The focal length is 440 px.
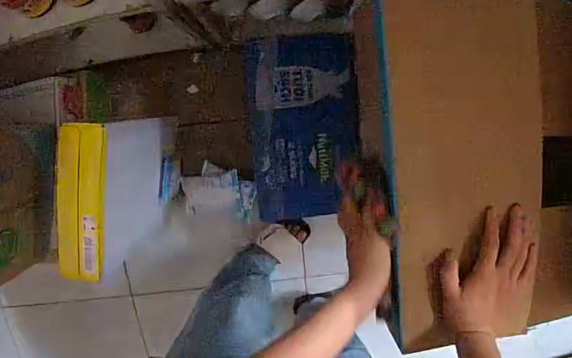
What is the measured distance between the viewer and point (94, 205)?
0.63 metres

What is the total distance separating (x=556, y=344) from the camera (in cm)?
114.0

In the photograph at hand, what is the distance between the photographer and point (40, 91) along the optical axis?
0.68 metres

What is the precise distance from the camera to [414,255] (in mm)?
422

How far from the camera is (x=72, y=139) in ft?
1.99

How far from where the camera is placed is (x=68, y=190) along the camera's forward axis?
61.6 centimetres

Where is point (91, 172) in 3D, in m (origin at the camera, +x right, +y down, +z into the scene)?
(-0.297, -0.019, 0.618)

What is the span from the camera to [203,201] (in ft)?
3.37

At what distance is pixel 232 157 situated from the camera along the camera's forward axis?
97.3 cm

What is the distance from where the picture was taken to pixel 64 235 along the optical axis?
2.057 ft
